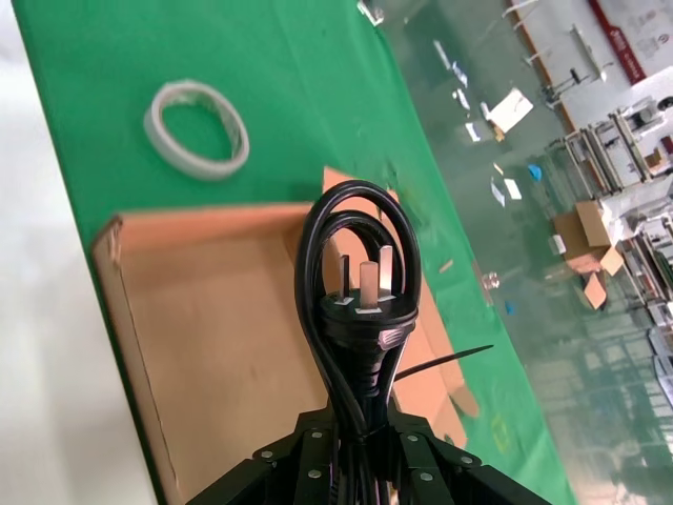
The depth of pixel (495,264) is 3.02 m.
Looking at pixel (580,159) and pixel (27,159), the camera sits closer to pixel (27,159).
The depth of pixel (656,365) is 5.43 m.
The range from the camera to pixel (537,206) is 4.14 m.
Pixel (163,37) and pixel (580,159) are 6.71 m apart.
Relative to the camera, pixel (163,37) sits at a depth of 0.39 m.
